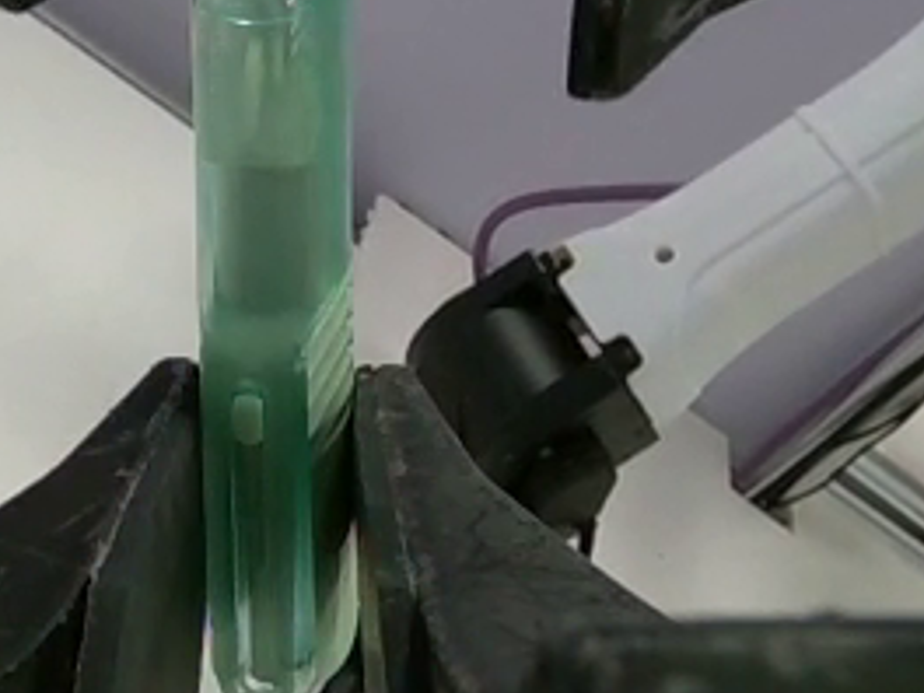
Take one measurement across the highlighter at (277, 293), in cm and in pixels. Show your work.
Real size ≈ 1.4 cm
Edges: (202, 294), (352, 293)
Size in the image = √((352 − 202)² + (294 − 293)²) = 150 px
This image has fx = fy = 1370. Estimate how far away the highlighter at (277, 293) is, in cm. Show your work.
Distance = focal length × real size / size in the image = 1370 × 1.4 / 150 = 12.8 cm
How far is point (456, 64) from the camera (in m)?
0.785
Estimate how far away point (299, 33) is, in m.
0.120
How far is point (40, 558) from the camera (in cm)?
9.0
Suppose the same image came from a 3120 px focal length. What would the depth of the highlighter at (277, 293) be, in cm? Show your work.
Distance = focal length × real size / size in the image = 3120 × 1.4 / 150 = 29.1 cm
